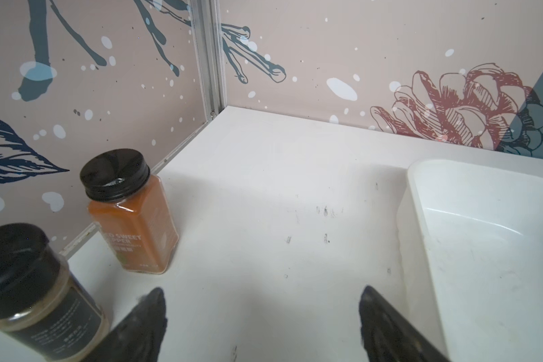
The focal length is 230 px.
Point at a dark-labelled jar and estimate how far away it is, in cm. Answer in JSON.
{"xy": [4, 277], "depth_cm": 10.7}
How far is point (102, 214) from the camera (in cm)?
16.4
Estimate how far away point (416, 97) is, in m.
0.410
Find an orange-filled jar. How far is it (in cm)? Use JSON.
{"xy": [128, 209], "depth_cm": 16.5}
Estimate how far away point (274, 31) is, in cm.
42.9
